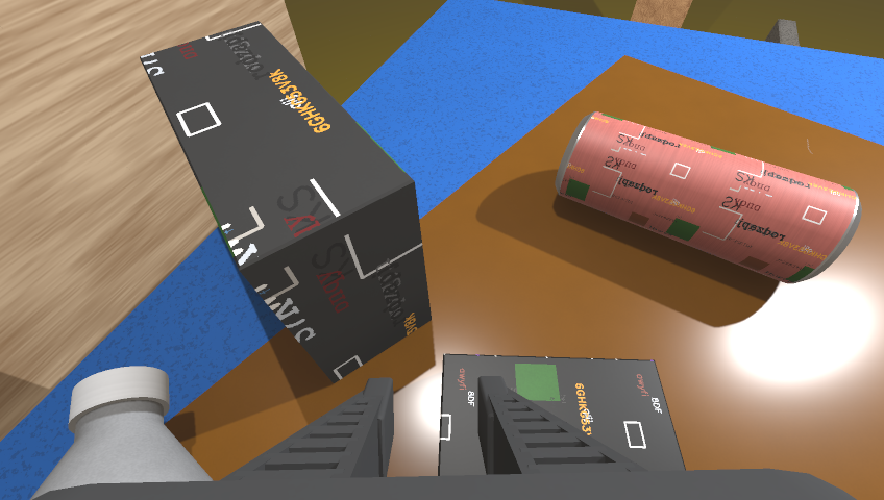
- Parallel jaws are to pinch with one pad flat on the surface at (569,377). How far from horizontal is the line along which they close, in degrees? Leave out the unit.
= 90
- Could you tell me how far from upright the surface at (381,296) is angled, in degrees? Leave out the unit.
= 0
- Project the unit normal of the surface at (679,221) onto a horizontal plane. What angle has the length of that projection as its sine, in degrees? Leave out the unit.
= 85
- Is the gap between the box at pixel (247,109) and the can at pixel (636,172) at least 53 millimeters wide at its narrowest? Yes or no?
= yes
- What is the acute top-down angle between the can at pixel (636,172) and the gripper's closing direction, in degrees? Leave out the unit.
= 34
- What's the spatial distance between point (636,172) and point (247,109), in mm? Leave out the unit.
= 186
